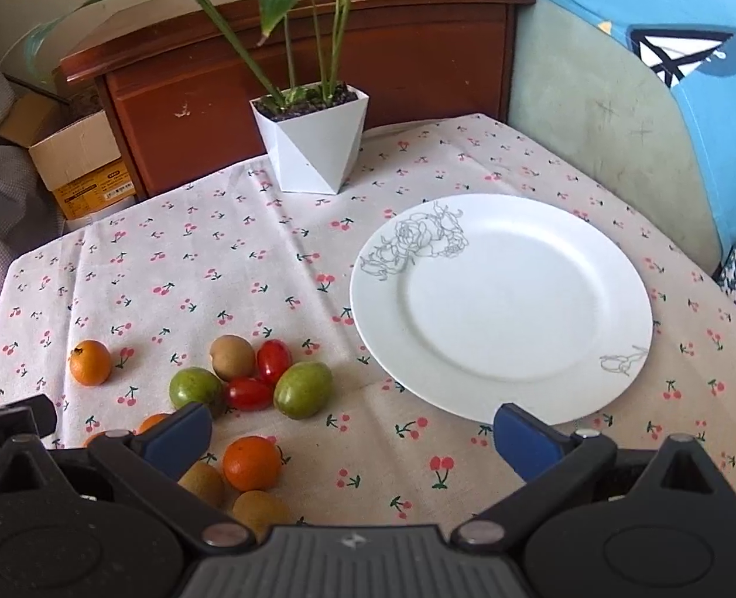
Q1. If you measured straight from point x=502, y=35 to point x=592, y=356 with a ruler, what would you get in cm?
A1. 39.1 centimetres.

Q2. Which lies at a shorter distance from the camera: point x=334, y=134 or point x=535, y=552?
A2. Point x=535, y=552.

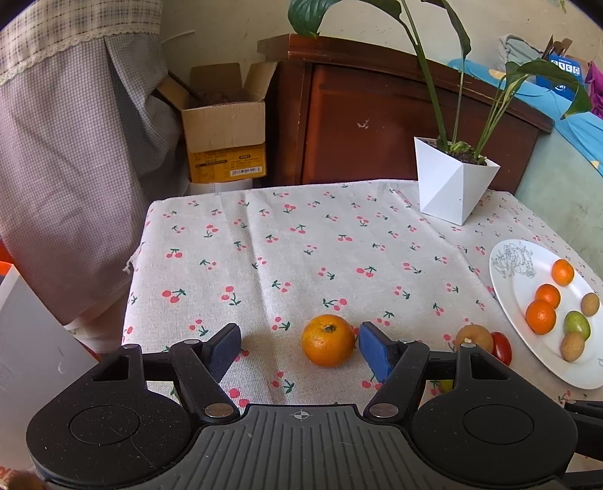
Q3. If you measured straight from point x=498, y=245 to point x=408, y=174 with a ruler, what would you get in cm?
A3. 16.4 centimetres.

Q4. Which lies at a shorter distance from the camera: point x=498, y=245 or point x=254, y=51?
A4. Point x=498, y=245.

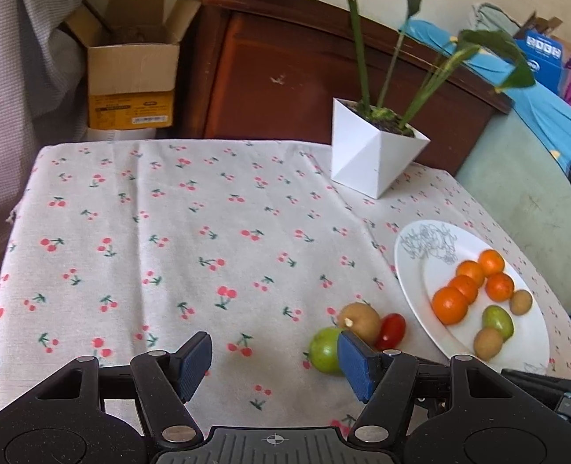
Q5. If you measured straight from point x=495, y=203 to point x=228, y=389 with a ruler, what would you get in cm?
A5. 52.2 centimetres.

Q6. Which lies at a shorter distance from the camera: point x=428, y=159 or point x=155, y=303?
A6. Point x=155, y=303.

